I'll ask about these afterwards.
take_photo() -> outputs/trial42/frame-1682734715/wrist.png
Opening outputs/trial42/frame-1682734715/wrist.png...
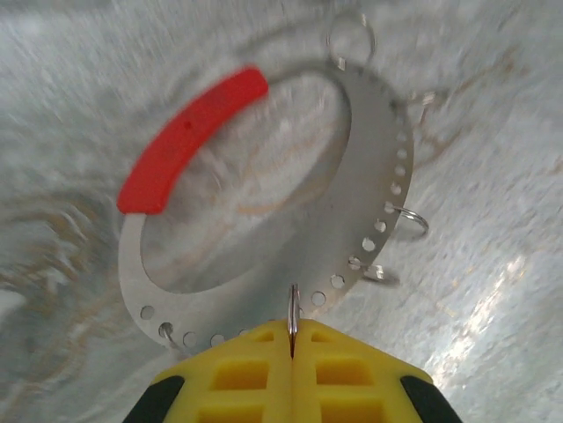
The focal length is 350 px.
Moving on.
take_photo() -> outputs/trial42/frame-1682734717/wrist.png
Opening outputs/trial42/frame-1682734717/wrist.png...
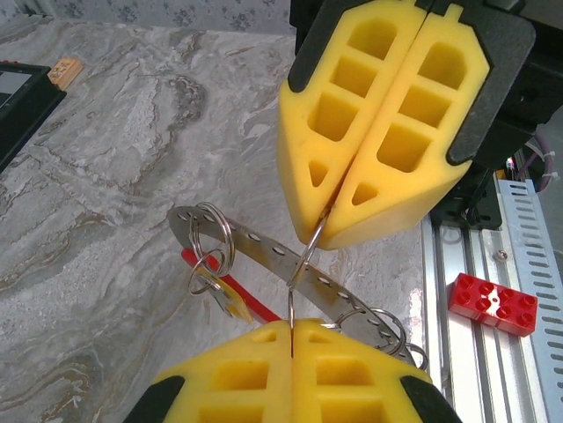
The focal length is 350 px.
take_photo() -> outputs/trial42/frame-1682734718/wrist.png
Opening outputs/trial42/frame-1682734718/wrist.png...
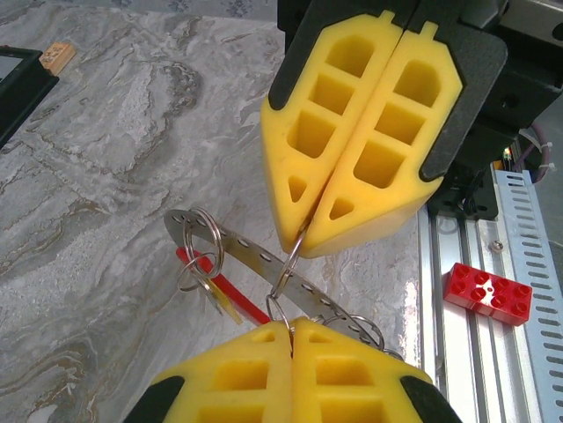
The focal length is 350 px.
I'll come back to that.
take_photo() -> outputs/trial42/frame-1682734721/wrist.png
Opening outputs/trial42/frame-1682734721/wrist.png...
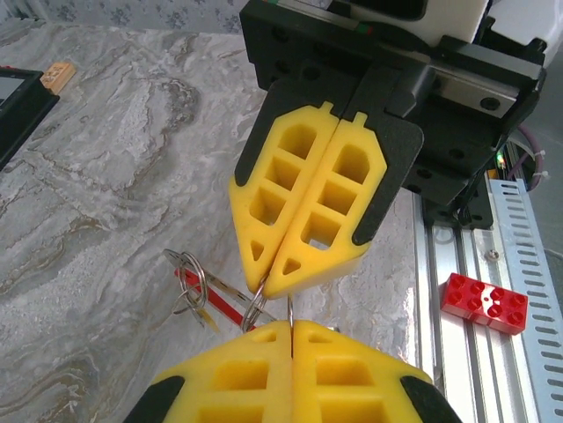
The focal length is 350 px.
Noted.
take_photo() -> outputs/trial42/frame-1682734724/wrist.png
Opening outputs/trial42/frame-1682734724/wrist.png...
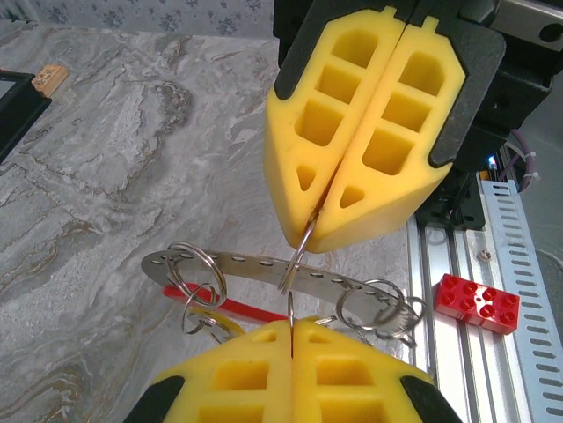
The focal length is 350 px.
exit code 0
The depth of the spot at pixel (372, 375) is 6cm.
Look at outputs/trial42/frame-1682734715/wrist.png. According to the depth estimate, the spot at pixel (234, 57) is 16cm from the camera.
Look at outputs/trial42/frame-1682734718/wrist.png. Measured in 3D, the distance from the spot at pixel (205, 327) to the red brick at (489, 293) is 25cm.
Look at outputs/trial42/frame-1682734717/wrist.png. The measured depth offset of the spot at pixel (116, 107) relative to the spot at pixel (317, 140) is 39cm.
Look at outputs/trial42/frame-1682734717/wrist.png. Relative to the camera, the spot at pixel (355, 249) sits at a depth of 35cm.
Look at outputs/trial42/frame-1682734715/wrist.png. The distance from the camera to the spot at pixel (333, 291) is 13cm.
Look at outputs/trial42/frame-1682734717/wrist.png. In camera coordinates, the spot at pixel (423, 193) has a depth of 8cm.
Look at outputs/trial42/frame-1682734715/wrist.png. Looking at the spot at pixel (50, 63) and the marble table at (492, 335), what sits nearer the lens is the marble table at (492, 335).
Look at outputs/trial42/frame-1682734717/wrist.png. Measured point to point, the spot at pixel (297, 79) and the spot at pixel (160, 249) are 31cm apart.
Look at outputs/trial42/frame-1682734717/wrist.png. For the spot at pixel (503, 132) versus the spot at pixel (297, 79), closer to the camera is the spot at pixel (297, 79).
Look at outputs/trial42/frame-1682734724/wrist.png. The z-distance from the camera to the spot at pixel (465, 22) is 9cm.
